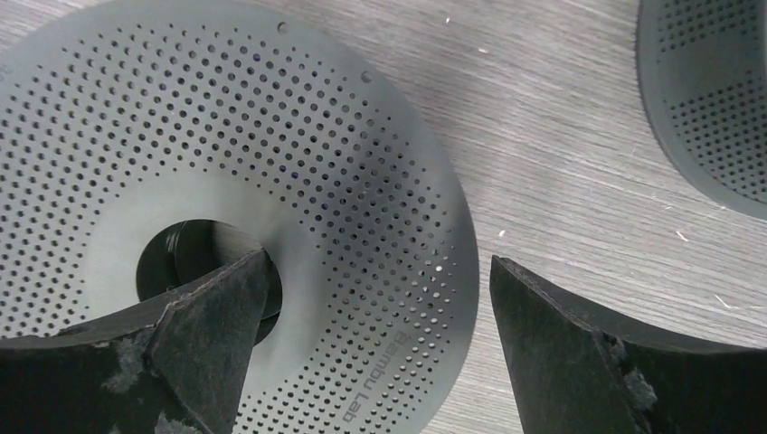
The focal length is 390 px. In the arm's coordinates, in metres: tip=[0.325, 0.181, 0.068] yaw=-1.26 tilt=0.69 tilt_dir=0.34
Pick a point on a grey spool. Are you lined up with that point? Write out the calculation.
Grey spool: pixel (193, 110)
Going straight down, the gripper lands at: (377, 262)
Error right in the image ≈ -0.059 m
Error up in the image ≈ 0.055 m
Image right, in the arm's axes = (cos(yaw), sin(yaw)) = (cos(-1.26), sin(-1.26)) = (0.306, -0.952)
Image up, in the arm's axes = (-sin(yaw), cos(yaw)) = (0.952, 0.306)
Move = error right × image right + error up × image up = -0.059 × (0.306, -0.952) + 0.055 × (0.952, 0.306) = (0.034, 0.073) m
Goal = tip + move = (0.325, 0.181) + (0.034, 0.073) = (0.359, 0.254) m
Distance to move = √(0.034² + 0.073²) = 0.081 m
Lined up (within 0.02 m)? 0.081 ≥ 0.02, so no
